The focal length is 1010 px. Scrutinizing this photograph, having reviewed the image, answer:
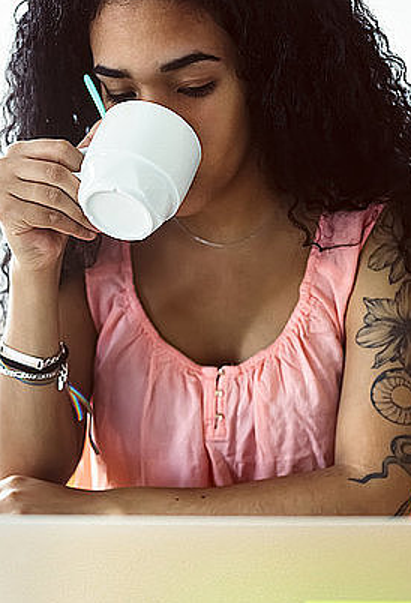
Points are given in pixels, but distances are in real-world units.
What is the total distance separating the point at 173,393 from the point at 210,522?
60 centimetres

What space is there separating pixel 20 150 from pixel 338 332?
427 millimetres

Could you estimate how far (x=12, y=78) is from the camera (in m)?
1.32

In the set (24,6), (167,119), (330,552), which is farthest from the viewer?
(24,6)

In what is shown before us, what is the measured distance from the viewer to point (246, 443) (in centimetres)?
121

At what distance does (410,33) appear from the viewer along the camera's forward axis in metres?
1.25

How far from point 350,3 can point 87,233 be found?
0.43m

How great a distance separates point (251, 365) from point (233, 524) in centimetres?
58

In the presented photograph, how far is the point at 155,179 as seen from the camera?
84 centimetres

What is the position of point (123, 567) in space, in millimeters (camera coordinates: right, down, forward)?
(-52, 170, 644)

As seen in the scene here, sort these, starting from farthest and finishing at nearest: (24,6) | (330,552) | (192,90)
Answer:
(24,6) → (192,90) → (330,552)

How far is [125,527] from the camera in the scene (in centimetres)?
63

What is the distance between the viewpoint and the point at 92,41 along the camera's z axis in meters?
1.17

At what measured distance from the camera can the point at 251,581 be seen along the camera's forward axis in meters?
0.65

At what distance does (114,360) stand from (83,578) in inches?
24.2

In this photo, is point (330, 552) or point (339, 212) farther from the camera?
point (339, 212)

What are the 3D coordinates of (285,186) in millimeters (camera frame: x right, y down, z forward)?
(100, -143, 1265)

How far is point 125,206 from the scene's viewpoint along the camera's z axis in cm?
85

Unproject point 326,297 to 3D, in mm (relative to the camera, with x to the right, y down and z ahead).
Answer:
(144, -4, 1203)

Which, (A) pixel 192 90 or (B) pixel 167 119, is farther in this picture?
(A) pixel 192 90

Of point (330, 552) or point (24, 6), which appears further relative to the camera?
point (24, 6)

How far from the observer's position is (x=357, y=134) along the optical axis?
1235 mm

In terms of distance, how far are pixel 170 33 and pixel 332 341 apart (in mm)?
397
